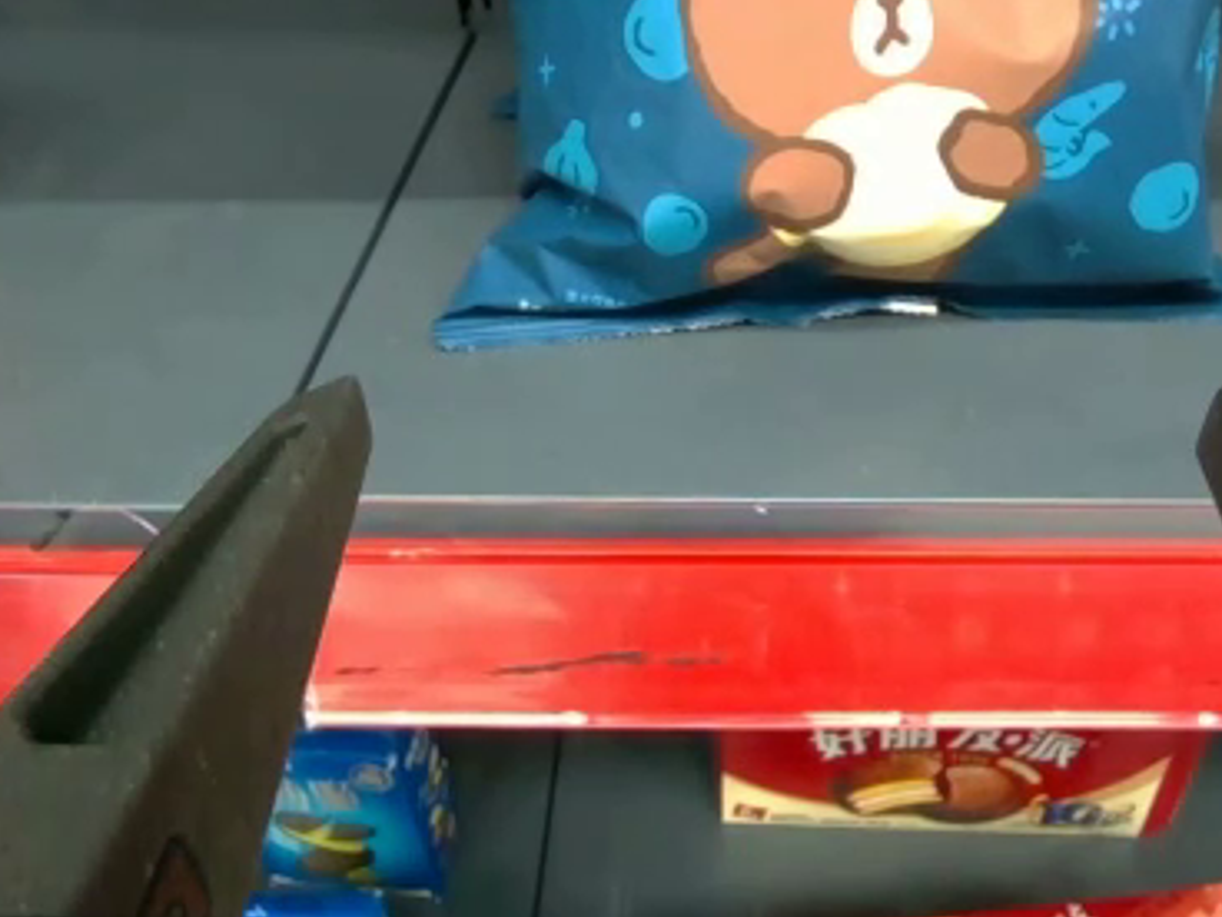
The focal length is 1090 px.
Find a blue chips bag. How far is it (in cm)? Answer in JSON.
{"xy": [858, 84], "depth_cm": 26.2}
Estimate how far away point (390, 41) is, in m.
0.449
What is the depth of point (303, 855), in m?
0.580
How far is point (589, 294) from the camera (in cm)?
28.5
